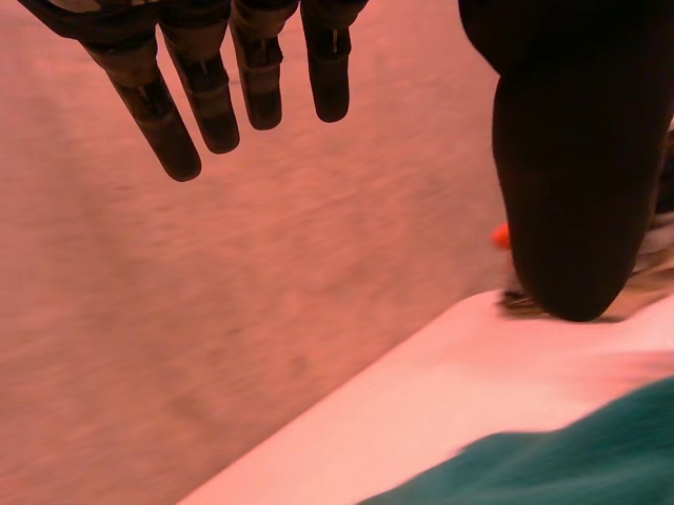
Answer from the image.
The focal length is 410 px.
Who's closer to the camera, pixel (498,241) or pixel (427,138)?
1. pixel (498,241) 2. pixel (427,138)
Answer: 1
Report the depth value at pixel (497,361).
1. 51.3cm 2. 97.6cm
Answer: 1
How far away does pixel (97,282) sit from the point where this was shot?
1. 35.0cm 2. 22.4cm 3. 14.4cm 4. 54.7cm
Answer: 4
What's the depth to pixel (107,304)?
1. 15.4cm 2. 54.8cm 3. 29.0cm 4. 103.5cm
Answer: 2
